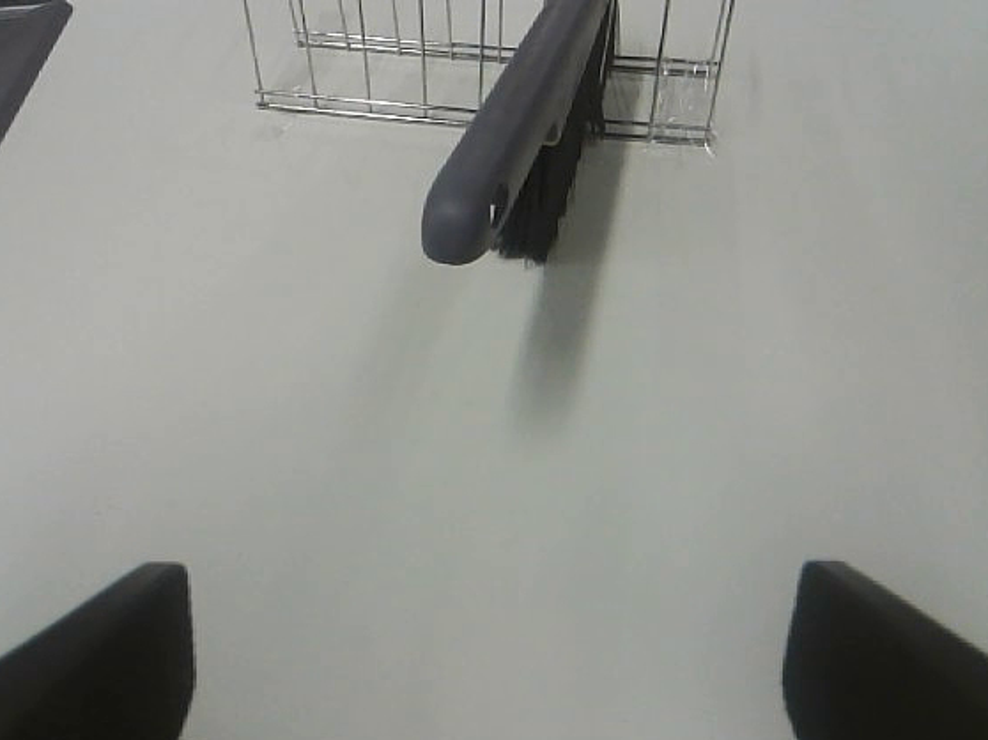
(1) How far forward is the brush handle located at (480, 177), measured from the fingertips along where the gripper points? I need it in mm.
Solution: 238 millimetres
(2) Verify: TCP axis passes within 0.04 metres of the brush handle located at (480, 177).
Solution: Yes
